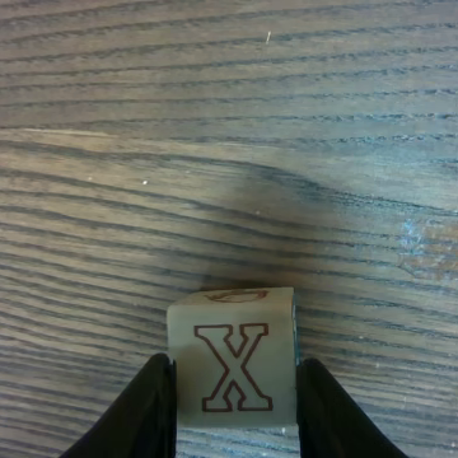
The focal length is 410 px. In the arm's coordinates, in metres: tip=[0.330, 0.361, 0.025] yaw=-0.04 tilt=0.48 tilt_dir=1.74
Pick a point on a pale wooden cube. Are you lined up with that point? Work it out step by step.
Pale wooden cube: pixel (230, 326)
Spot straight below the gripper: (247, 378)
Gap right in the image ≈ -0.004 m
Gap up in the image ≈ 0.012 m
Image right, in the arm's axes = (cos(yaw), sin(yaw)) = (cos(-0.04), sin(-0.04)) = (0.999, -0.040)
Image up, in the arm's axes = (-sin(yaw), cos(yaw)) = (0.040, 0.999)
Move = gap right × image right + gap up × image up = -0.004 × (0.999, -0.040) + 0.012 × (0.040, 0.999) = (-0.004, 0.012) m
Target = tip + move = (0.330, 0.361) + (-0.004, 0.012) = (0.326, 0.373) m
Distance to move = √((-0.004)² + 0.012²) = 0.013 m
Lined up (within 0.02 m)? 0.013 < 0.02, so yes
